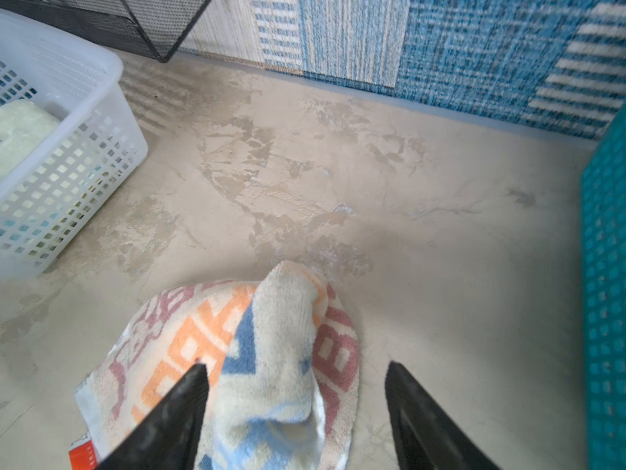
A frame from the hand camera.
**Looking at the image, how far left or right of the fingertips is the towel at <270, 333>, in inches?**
Just about 0.5 inches left.

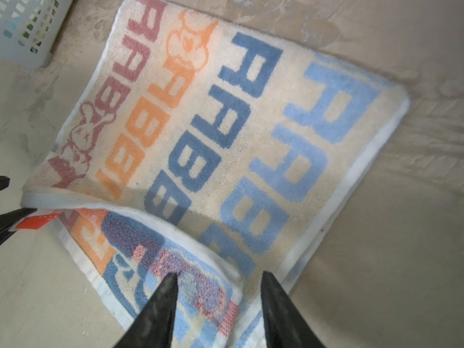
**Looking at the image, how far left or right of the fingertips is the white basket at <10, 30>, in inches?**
Just about 9.3 inches left.

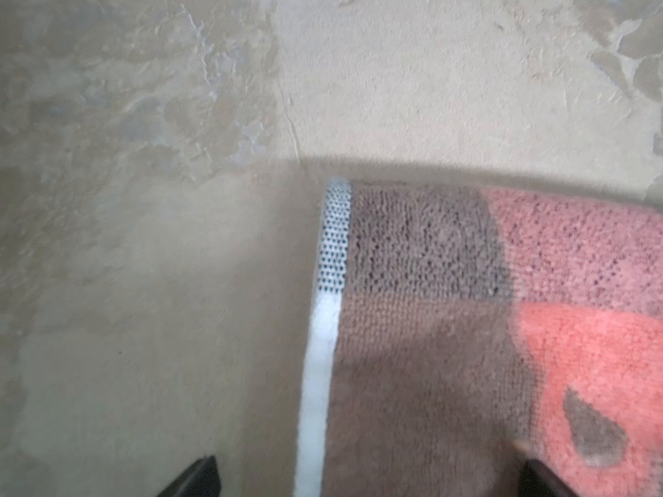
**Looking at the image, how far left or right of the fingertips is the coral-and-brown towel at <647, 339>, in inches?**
Just about 3.5 inches right.

